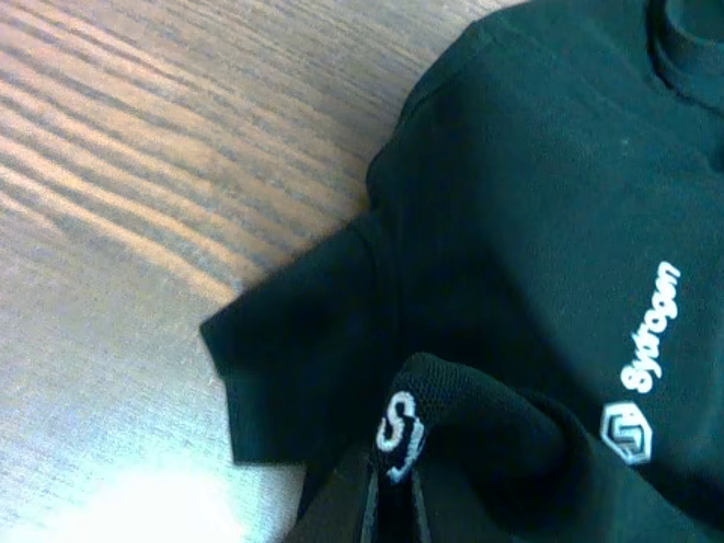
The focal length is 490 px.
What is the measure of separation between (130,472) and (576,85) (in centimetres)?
24.6

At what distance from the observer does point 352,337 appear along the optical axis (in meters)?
0.188

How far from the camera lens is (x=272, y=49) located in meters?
0.210

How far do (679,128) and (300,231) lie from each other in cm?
19.1

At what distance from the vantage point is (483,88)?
0.216m

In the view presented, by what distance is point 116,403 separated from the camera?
0.174 meters

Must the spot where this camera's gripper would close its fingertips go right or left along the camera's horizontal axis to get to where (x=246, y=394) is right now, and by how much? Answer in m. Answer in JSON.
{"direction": "left", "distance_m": 0.045}

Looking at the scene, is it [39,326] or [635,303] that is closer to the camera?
[39,326]

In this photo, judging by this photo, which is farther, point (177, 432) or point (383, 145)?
point (383, 145)

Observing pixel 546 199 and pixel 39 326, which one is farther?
pixel 546 199

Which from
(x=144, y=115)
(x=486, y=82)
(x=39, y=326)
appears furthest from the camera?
(x=486, y=82)

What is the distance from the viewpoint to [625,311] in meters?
0.207

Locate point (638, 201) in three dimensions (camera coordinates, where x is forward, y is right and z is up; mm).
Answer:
(219, 128, 32)

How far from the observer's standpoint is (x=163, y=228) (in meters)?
0.188

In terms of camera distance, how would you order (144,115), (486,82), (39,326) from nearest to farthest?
1. (39,326)
2. (144,115)
3. (486,82)

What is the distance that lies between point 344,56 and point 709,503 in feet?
0.811

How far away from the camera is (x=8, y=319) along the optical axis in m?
0.174

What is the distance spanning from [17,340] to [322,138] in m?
0.134

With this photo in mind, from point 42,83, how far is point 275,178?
0.094 metres

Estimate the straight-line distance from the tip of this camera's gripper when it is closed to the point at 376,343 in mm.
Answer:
93

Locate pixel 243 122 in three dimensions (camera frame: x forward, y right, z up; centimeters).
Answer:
(20.2, -4.8, 6.1)

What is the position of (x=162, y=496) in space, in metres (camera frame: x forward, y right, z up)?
(0.171, -0.069, -0.078)

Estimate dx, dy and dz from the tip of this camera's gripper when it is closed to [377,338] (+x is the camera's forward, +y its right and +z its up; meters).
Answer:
(0.094, 0.003, 0.008)

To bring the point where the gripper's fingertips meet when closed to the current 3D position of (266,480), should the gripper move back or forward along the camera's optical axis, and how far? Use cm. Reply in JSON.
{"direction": "forward", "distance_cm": 8.2}

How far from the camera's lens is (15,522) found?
0.533ft

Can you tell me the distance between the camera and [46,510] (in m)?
0.165

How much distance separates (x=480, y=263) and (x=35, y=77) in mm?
187
